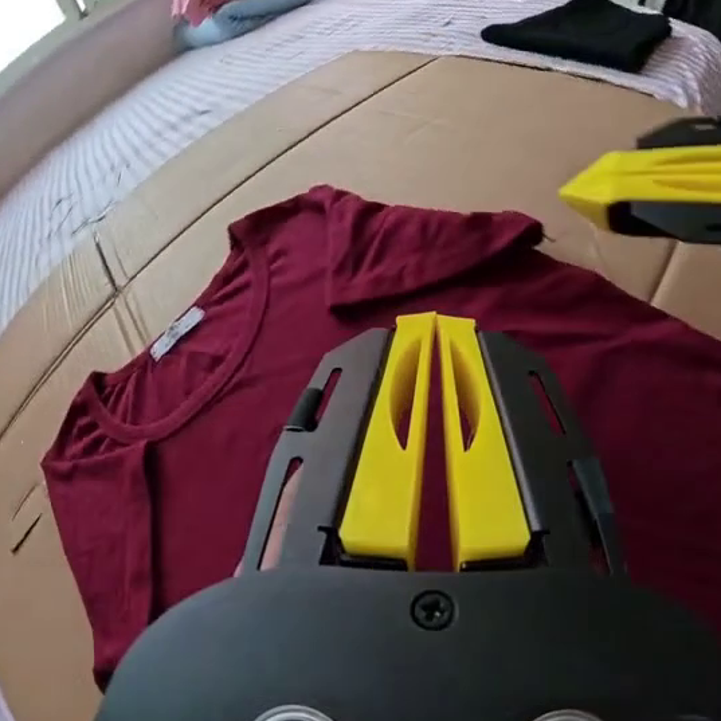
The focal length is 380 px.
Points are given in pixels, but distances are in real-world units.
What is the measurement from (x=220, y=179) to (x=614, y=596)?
769 mm

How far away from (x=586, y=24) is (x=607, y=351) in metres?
0.986

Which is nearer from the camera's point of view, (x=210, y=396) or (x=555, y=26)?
(x=210, y=396)

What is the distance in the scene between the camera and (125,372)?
463 millimetres

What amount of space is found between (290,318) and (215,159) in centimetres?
52.3

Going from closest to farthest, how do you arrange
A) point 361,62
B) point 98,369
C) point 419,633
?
point 419,633 → point 98,369 → point 361,62

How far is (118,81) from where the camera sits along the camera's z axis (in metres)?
1.717

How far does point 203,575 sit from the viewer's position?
0.303 meters

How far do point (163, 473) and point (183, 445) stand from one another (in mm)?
39

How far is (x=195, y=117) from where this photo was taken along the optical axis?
976 millimetres

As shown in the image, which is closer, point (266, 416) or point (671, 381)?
point (671, 381)

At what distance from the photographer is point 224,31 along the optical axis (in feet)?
4.848

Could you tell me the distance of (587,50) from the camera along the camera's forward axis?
0.551 meters

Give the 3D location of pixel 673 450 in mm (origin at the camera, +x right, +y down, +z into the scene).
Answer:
(239, 79, 226)

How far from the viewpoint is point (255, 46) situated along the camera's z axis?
4.196ft

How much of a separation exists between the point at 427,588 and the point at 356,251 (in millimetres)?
393

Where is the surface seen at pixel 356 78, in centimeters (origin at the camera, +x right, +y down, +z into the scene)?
(-3.2, -65.1, 73.1)

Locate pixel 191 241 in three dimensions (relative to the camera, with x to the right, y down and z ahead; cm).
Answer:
(-27.8, -18.4, 56.6)

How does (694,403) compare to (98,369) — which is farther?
(98,369)

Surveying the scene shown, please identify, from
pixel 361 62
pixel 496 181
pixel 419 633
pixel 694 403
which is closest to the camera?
pixel 419 633

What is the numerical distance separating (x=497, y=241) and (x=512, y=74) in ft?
1.703

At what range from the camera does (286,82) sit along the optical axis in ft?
2.951

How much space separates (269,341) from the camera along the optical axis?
1.314ft
